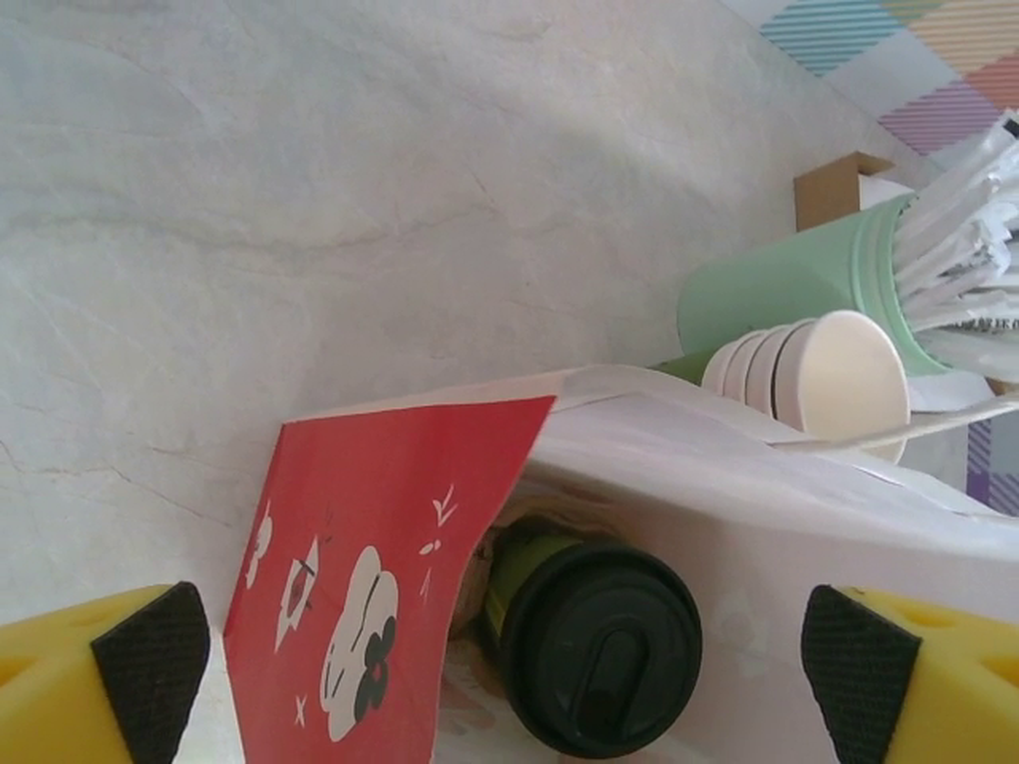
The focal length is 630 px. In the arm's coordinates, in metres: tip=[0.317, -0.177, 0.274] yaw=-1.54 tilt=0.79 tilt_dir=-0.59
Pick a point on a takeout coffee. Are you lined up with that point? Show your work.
Takeout coffee: at (597, 645)
Going straight down, the gripper lands at: (285, 541)
Error right in the picture: about 0.116 m
Error up in the picture: about -0.044 m
Picture right, in the arm's axes = (cos(yaw), sin(yaw)) = (cos(-1.54), sin(-1.54)) = (0.031, -1.000)
Picture up, in the arm's axes = (-sin(yaw), cos(yaw)) = (1.000, 0.031)
Move = error right * picture right + error up * picture up = 0.116 * (0.031, -1.000) + (-0.044) * (1.000, 0.031) = (-0.040, -0.117) m
Goal = tip + move = (0.317, -0.177) + (-0.040, -0.117) = (0.277, -0.294) m
Length of the move = sqrt((-0.040)^2 + (-0.117)^2) = 0.124 m
Lined up (within 0.02 m)? 0.124 >= 0.02, so no
